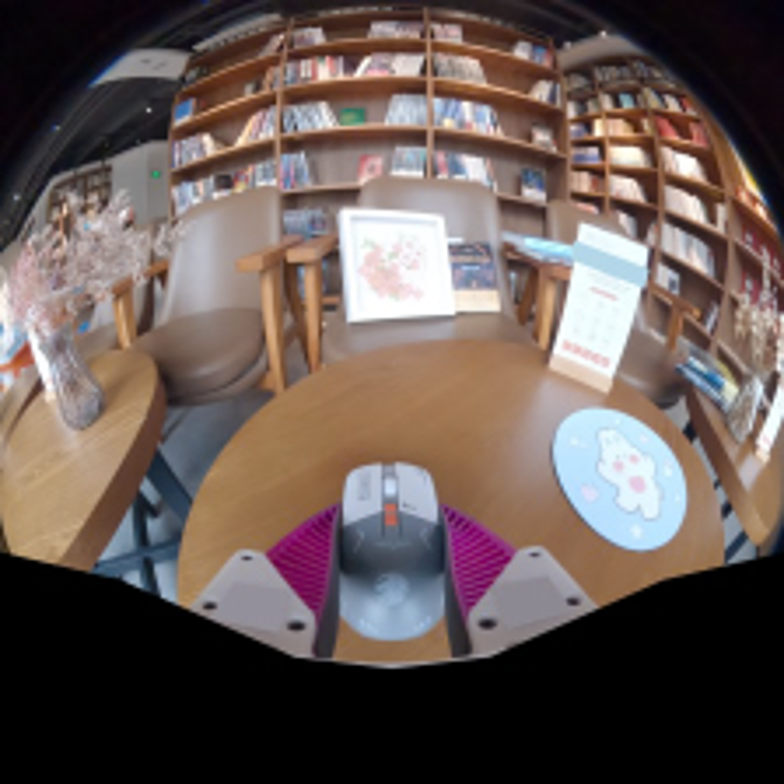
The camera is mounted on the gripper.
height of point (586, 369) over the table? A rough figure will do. 18 millimetres
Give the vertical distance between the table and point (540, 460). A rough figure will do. 0 millimetres
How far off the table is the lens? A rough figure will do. 211 millimetres
